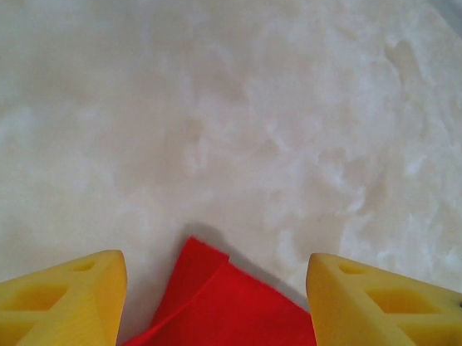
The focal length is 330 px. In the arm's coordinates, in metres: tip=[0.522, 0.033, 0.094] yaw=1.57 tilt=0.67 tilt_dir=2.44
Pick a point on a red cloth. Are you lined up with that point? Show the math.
Red cloth: at (213, 304)
Spot straight below the gripper: (147, 224)
Gap right in the picture ≈ 0.033 m
Gap up in the picture ≈ -0.044 m
Picture right, in the arm's axes = (cos(yaw), sin(yaw)) = (cos(1.57), sin(1.57)) = (0.001, 1.000)
Picture up, in the arm's axes = (-sin(yaw), cos(yaw)) = (-1.000, 0.001)
Move = gap right · picture right + gap up · picture up = 0.033 · (0.001, 1.000) + (-0.044) · (-1.000, 0.001) = (0.044, 0.033) m
Target = tip + move = (0.522, 0.033) + (0.044, 0.033) = (0.566, 0.066) m
Distance to move = √(0.044² + 0.033²) = 0.055 m
Lined up (within 0.02 m)? 0.055 ≥ 0.02, so no
